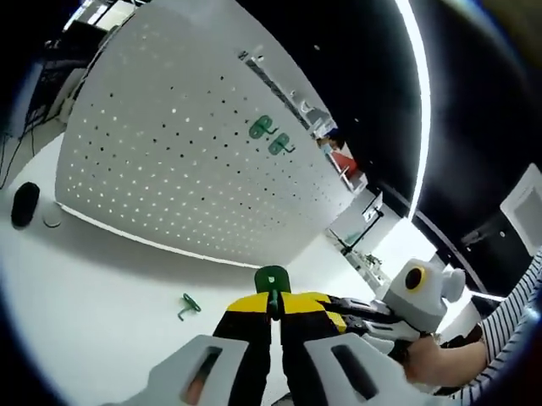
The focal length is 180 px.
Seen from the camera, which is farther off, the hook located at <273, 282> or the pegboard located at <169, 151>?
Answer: The pegboard.
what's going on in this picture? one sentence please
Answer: a gripper with black and yellow fingers is holding something green over a white surface, with a white board full of holes behind it and another gripper off to the right.
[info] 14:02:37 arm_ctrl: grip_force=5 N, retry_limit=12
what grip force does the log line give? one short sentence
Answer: the log gives a grip force of 5 N.
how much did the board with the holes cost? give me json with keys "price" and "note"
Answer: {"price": null, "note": "can't tell the price from a photo"}
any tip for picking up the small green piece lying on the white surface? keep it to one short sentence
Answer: close the fingers gently around its middle so it doesn't slip or flick away.
